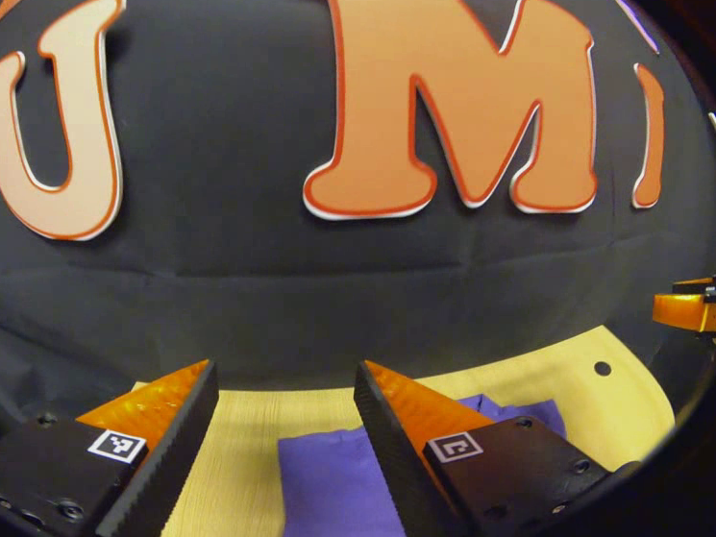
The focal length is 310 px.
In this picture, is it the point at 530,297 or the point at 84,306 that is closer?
the point at 84,306

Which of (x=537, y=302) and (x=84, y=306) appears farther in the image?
(x=537, y=302)

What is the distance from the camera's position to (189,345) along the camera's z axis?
396mm

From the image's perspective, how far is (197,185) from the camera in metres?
0.25

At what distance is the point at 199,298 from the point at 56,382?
52.8cm

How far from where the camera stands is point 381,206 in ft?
0.95

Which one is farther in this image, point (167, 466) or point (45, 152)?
point (45, 152)

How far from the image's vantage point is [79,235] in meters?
0.25

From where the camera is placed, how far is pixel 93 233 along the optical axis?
25.4 centimetres

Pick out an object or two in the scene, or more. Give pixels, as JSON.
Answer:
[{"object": "bench", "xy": [235, 489]}, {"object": "purple garment", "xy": [331, 494]}]

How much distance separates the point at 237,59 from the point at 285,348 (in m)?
0.41

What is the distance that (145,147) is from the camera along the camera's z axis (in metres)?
0.22

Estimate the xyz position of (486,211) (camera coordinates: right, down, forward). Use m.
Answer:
(0.152, -0.069, 0.329)

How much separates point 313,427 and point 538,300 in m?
0.44

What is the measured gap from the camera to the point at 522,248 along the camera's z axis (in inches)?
14.65

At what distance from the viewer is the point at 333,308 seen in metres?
0.38

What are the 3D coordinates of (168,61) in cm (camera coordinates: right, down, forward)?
(-15.2, -20.9, 17.1)

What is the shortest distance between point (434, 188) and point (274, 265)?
19.1cm
